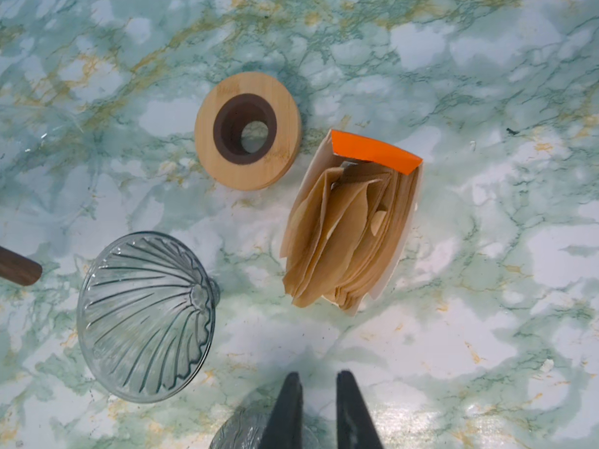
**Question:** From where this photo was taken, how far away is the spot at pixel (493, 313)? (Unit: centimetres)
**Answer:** about 25.7 centimetres

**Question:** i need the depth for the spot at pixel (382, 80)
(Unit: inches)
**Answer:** about 11.2 inches

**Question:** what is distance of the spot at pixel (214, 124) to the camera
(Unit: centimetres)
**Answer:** about 29.7 centimetres

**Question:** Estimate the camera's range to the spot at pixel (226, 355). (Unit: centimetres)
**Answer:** about 31.6 centimetres

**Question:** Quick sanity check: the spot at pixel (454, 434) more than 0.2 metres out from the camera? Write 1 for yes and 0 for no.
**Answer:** 1

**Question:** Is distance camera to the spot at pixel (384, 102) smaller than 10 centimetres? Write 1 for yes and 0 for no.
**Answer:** 0

